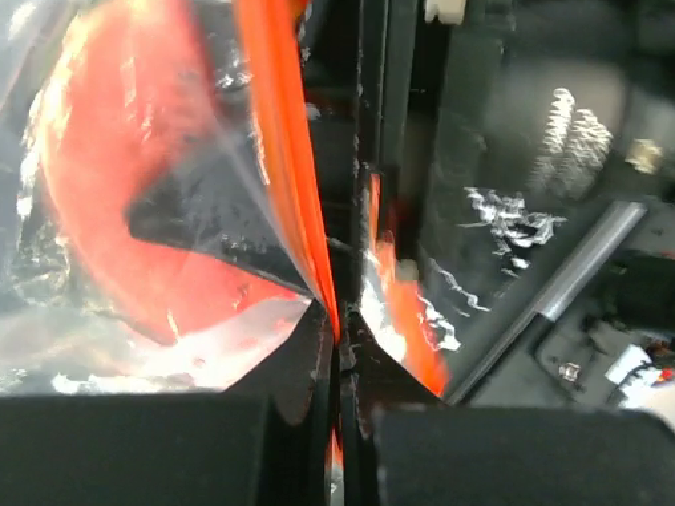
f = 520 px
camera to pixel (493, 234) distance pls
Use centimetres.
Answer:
40 centimetres.
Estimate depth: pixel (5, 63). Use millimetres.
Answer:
321 millimetres.
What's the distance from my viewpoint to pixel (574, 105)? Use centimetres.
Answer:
12 centimetres.
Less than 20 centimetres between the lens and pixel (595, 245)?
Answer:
No.
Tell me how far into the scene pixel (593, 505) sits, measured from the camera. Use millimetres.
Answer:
31 millimetres.
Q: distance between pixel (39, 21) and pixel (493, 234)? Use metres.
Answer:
0.34 metres.
